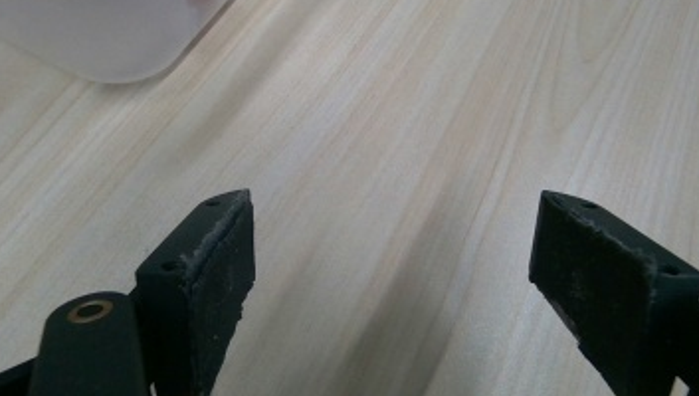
How far does the spot at pixel <375, 292> lie from the point of view of this shot? (Unit: mm)
=> about 132 mm
Which is the closer of the two, the spot at pixel <373, 347> or the spot at pixel <173, 62>?
=> the spot at pixel <373, 347>
Tell me how far it is between the spot at pixel <373, 347> and the spot at pixel <197, 14>. (Unit: mm)
=> about 119 mm
Find the distance between the spot at pixel <228, 286> and the camera. (Unit: mm)
=> about 83 mm
Estimate how far from the lens the spot at pixel <319, 137> is. (Unit: mm)
=> about 149 mm
